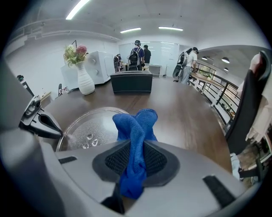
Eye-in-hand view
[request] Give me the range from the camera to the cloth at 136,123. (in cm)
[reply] Maybe 11.0 cm.
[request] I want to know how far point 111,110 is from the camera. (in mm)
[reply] Around 215 mm.
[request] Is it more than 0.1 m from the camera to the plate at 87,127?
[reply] yes
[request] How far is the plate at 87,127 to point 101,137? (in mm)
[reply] approx 66 mm
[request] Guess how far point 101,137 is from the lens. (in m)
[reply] The depth is 0.141 m.
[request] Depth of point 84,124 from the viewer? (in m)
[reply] Estimated at 0.171 m.
